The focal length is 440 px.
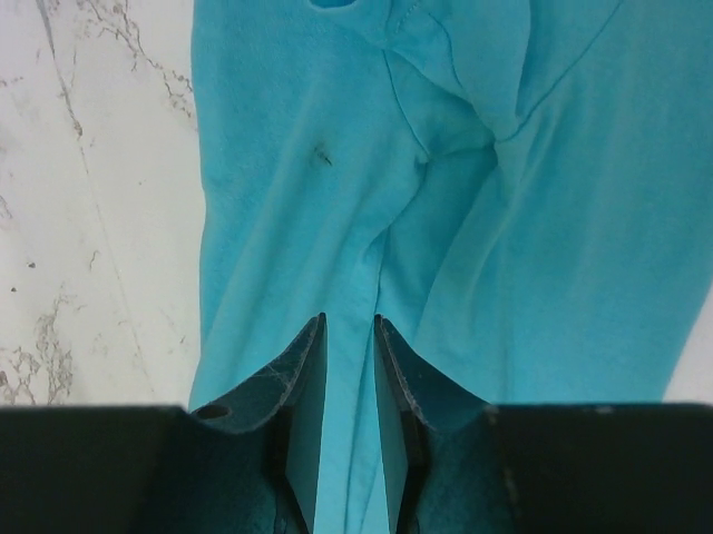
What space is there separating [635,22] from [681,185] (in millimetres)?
58

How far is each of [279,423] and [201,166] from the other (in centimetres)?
15.7

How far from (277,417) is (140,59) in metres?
0.183

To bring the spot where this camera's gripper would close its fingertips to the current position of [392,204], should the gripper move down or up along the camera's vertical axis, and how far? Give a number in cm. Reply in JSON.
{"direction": "up", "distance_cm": 4.6}

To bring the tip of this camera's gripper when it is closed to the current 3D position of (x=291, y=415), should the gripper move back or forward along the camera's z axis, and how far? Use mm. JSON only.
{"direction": "back", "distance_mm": 78}

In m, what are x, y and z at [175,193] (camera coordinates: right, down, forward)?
(-0.084, -0.035, 0.202)

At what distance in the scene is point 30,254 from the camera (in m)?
0.232

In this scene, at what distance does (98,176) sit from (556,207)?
206 millimetres

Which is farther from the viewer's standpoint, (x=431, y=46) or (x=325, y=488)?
(x=325, y=488)

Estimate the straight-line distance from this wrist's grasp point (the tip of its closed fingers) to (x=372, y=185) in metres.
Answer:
0.060

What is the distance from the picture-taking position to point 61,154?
8.25 inches

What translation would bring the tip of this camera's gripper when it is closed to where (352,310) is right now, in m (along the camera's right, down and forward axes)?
(0.001, -0.002, 0.044)

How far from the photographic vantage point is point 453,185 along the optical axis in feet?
0.558

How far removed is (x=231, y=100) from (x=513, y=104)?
0.355 feet

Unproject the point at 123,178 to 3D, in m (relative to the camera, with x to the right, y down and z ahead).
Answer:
(-0.110, -0.043, 0.206)

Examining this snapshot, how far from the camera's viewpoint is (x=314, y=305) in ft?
0.642

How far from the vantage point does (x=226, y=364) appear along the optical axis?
0.214 meters

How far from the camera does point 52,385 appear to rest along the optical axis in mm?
257

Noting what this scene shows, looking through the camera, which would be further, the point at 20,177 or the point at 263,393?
the point at 20,177

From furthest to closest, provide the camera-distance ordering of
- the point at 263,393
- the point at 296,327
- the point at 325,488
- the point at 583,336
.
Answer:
1. the point at 325,488
2. the point at 296,327
3. the point at 583,336
4. the point at 263,393

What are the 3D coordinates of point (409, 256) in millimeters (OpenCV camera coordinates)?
(23, -5, 181)

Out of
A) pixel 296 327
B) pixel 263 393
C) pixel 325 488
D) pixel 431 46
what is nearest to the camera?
pixel 263 393

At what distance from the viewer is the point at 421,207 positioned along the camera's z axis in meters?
0.175

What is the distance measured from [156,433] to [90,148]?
216mm

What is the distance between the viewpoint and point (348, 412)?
20.9cm

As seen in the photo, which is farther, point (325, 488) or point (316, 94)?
point (325, 488)

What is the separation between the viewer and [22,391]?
0.264 metres
